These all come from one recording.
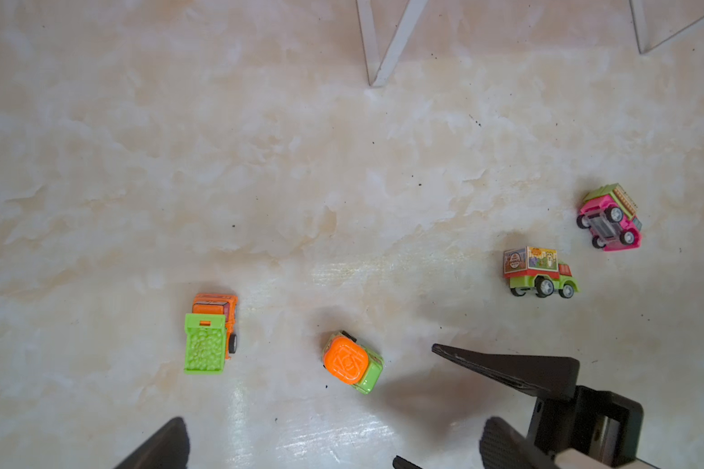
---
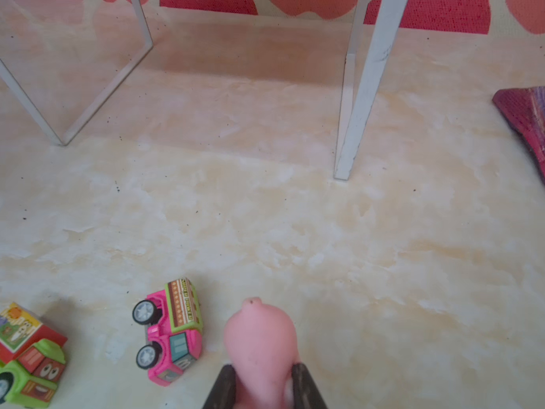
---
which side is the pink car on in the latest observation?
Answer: left
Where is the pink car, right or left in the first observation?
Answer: right
